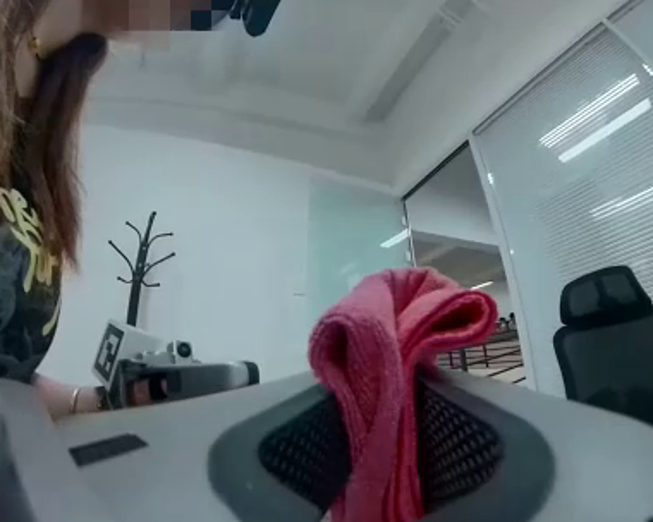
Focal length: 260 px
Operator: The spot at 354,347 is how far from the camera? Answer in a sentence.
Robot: In camera coordinates, the spot at 354,347 has a depth of 8.4 cm.
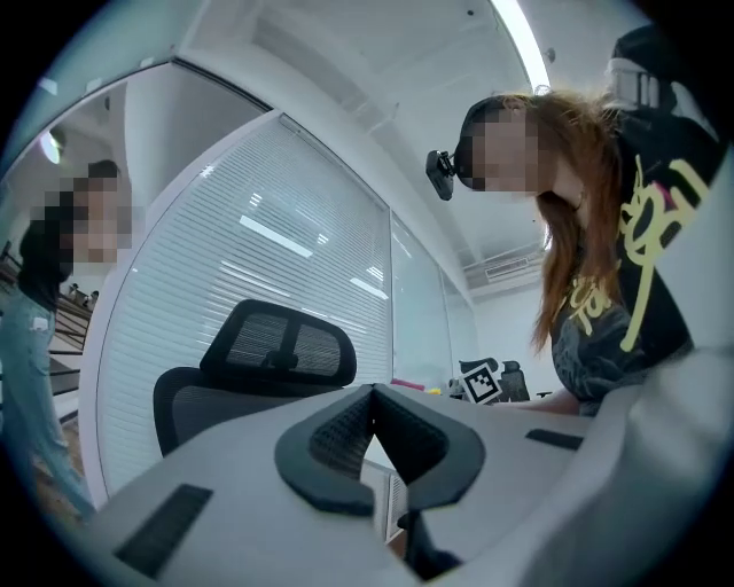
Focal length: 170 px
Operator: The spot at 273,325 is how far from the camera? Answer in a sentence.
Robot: In camera coordinates, the spot at 273,325 has a depth of 33.3 cm.
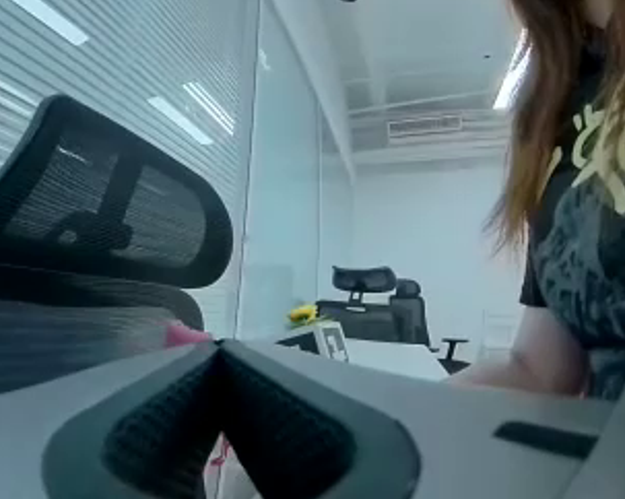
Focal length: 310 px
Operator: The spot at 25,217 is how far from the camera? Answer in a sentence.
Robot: In camera coordinates, the spot at 25,217 has a depth of 17.1 cm.
